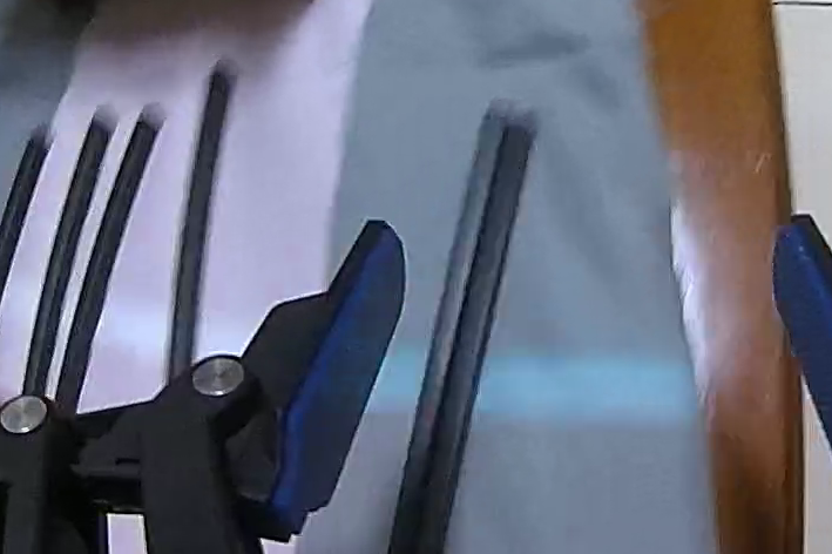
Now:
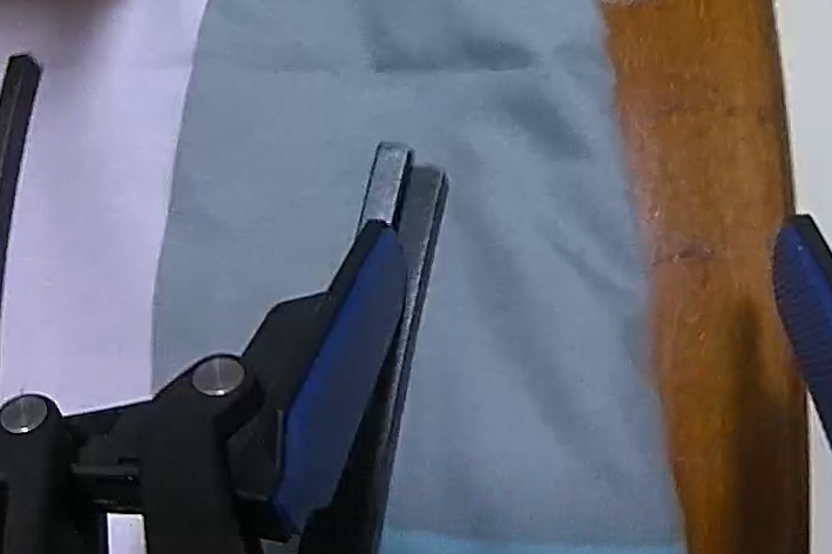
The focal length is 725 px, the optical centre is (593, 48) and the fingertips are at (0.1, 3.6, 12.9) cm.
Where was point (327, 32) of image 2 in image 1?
[450, 37]
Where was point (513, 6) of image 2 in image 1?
[578, 13]
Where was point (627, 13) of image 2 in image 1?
[660, 18]
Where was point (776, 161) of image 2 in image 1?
[775, 145]
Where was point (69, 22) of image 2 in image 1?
[255, 44]
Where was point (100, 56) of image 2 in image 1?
[283, 67]
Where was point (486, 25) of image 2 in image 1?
[560, 26]
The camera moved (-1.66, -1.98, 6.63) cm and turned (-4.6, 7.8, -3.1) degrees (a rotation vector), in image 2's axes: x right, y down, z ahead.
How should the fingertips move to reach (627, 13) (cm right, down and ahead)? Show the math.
In image 1: (660, 18)
Lens distortion: small
Corrected for the turn = (660, 18) rotated by (4.6, -7.8, 3.1) degrees = (564, -39)
Parallax in x = 564 - 627 = -63 px
Pixels from centre = 564 - 593 = -29 px
Depth = (focal length * move right - pixels from centre * move ahead) / parallax = (725 * (-1.66) - (-29) * 6.63) / (-63) = (-1203.5 - (-192.27)) / (-63) = -1011.23 / (-63) = 16.1 cm
Right of the camera = (x - centre x) * depth / focal length = (627 - 593) * 16.1 / 725 = 0.8 cm
Down from the camera = (y - centre y) * depth / focal length = (13 - 48) * 16.1 / 725 = -0.8 cm
Offset = (right, down, depth) - fingertips = (0.8, -0.8, 16.1) - (0.1, 3.6, 12.9) = (0.7, -4.4, 3.2) cm
Between the fingers? no
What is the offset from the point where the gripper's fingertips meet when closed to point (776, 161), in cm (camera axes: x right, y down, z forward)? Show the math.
In image 1: (775, 145)
Lens distortion: small
Corrected for the turn = (775, 145) rotated by (4.6, -7.8, 3.1) degrees = (668, 91)
Parallax in x = 668 - 776 = -108 px
Pixels from centre = 668 - 593 = 75 px
Depth = (focal length * move right - pixels from centre * move ahead) / parallax = (725 * (-1.66) - 75 * 6.63) / (-108) = (-1203.5 - 497.25) / (-108) = -1700.75 / (-108) = 15.7 cm
Right of the camera = (x - centre x) * depth / focal length = (776 - 593) * 15.7 / 725 = 4.0 cm
Down from the camera = (y - centre y) * depth / focal length = (161 - 48) * 15.7 / 725 = 2.4 cm
Offset = (right, down, depth) - fingertips = (4.0, 2.4, 15.7) - (0.1, 3.6, 12.9) = (3.9, -1.2, 2.8) cm
Between the fingers? no
